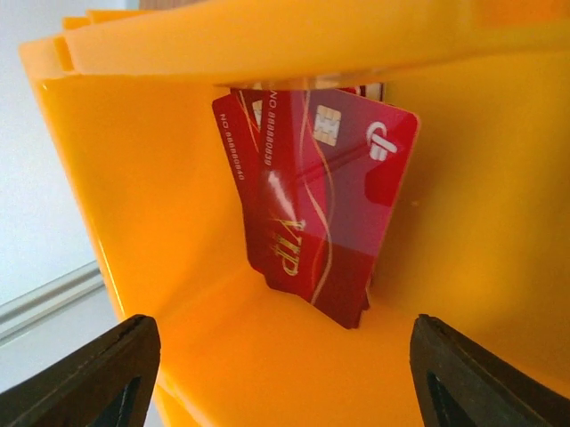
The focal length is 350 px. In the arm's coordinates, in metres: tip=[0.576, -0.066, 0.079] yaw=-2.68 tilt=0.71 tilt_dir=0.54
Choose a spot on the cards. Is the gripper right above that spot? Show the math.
Cards: at (315, 213)
Spot straight below the gripper: (358, 268)
Gap right in the image ~ -0.019 m
Gap up in the image ~ 0.015 m
Image right, in the arm's axes = (cos(yaw), sin(yaw)) = (cos(-2.68), sin(-2.68)) = (-0.895, -0.445)
Image up, in the arm's axes = (-sin(yaw), cos(yaw)) = (0.445, -0.895)
Move = gap right * image right + gap up * image up = -0.019 * (-0.895, -0.445) + 0.015 * (0.445, -0.895) = (0.024, -0.005) m
Target = tip + move = (0.576, -0.066) + (0.024, -0.005) = (0.600, -0.071) m
Length of the move = sqrt(0.024**2 + (-0.005)**2) = 0.025 m
Lined up (within 0.02 m)? 0.025 >= 0.02, so no
